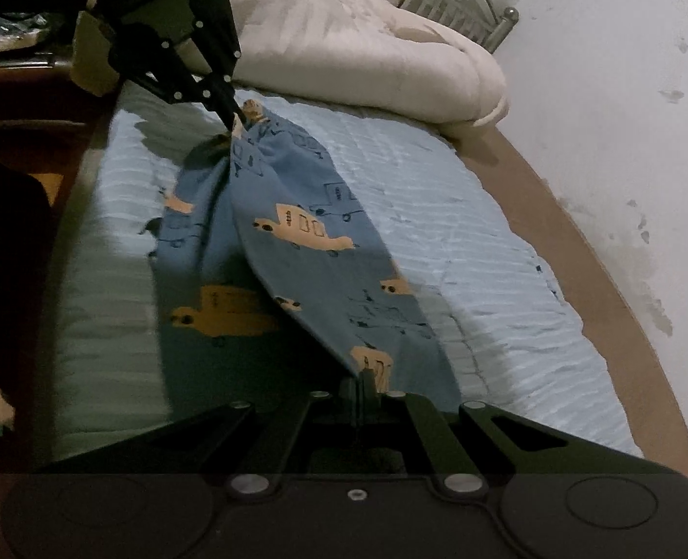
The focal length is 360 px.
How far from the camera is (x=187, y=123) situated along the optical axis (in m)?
0.358

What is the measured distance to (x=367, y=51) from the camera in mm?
545

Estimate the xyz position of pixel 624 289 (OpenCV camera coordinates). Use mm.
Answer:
(1004, 26, 1019)

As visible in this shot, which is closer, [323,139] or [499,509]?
[499,509]

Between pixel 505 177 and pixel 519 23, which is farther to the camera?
pixel 519 23

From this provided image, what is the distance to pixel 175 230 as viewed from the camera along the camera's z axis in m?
0.257

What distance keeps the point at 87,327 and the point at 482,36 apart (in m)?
1.991

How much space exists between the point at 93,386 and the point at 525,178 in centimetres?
136.7

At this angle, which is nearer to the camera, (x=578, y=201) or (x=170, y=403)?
(x=170, y=403)

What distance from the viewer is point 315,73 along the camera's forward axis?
0.526m

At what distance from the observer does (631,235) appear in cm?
100.3

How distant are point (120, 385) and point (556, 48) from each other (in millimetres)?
1895

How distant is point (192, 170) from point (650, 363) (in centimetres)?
124.8

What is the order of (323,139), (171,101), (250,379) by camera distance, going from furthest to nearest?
(323,139), (171,101), (250,379)

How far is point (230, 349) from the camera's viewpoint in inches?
8.72

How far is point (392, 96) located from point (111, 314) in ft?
2.082

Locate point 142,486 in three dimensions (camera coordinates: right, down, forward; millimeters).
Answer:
(-36, 36, 49)

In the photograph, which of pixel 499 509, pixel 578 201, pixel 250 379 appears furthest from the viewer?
pixel 578 201

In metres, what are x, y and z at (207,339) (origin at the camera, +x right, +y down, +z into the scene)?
(-0.087, 0.038, 0.218)

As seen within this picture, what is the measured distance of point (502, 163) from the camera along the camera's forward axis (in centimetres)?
114.0

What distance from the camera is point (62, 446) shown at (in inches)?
5.37

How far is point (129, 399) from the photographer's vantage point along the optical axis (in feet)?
0.569

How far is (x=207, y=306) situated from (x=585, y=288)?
948 millimetres
